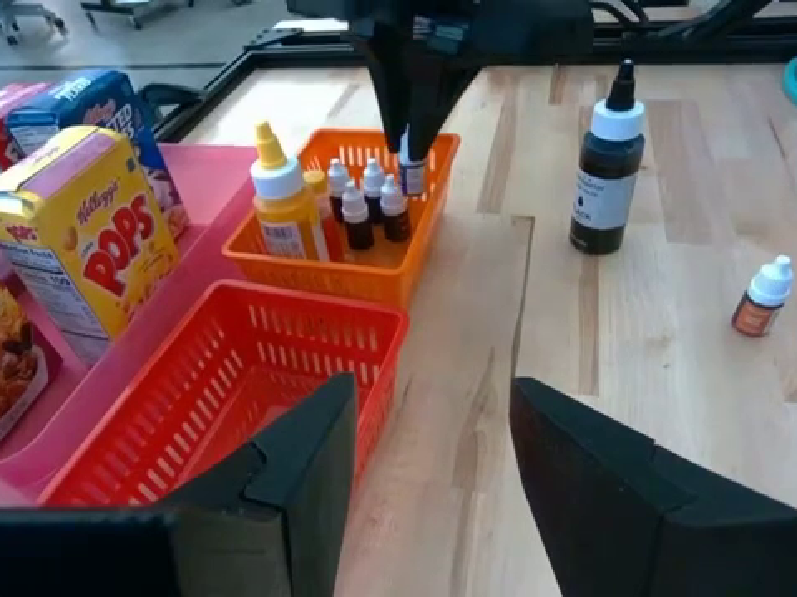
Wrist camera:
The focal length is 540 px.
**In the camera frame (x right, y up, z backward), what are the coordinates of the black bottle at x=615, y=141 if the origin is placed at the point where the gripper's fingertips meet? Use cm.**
12.1, 11.2, -19.5

